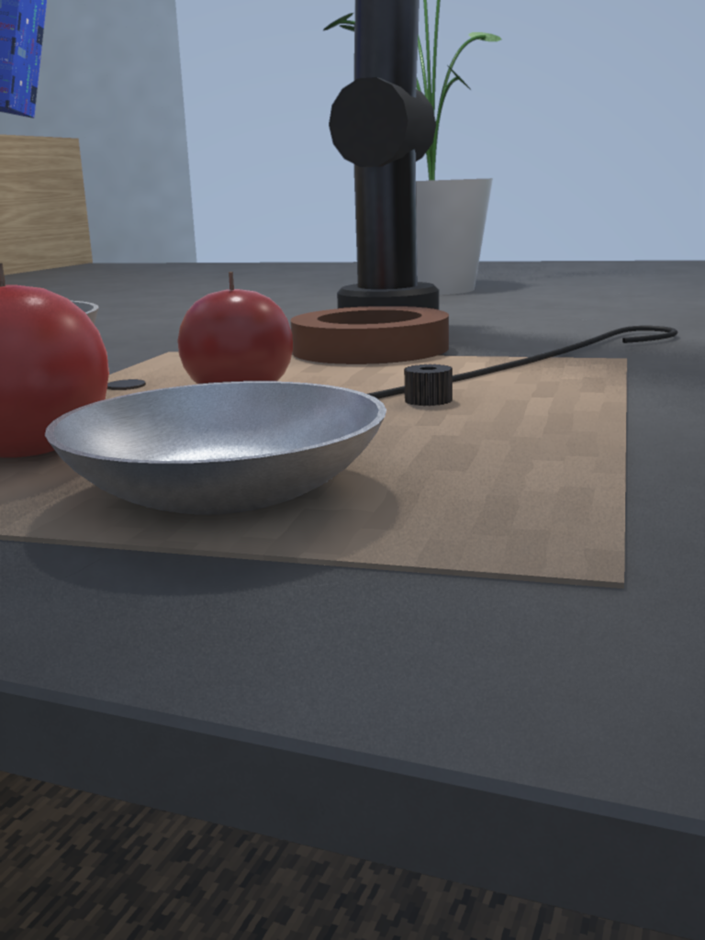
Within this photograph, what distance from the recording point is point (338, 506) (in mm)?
350

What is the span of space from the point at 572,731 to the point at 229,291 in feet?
1.227

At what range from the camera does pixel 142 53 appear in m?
4.789

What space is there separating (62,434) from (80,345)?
6.5cm

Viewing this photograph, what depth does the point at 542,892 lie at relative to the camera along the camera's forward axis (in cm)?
19.2

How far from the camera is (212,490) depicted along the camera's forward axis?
31.4 cm

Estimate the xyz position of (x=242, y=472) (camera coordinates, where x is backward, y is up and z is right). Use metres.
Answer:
(-0.308, -0.001, -0.036)

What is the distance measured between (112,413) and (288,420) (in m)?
0.076

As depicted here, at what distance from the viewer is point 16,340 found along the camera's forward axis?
0.391 m

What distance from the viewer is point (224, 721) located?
21.5cm

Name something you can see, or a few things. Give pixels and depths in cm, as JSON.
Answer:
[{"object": "gear", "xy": [428, 385], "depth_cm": 49.8}, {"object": "bowl", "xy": [218, 435], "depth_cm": 41.5}]

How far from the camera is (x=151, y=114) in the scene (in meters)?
4.905

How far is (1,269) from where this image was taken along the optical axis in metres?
0.415

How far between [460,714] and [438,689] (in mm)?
12

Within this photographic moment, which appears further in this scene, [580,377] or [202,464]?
[580,377]

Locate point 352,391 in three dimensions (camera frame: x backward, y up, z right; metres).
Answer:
(-0.399, 0.034, 0.000)

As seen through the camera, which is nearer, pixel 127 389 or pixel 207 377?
pixel 207 377

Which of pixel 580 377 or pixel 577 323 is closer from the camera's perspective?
pixel 580 377
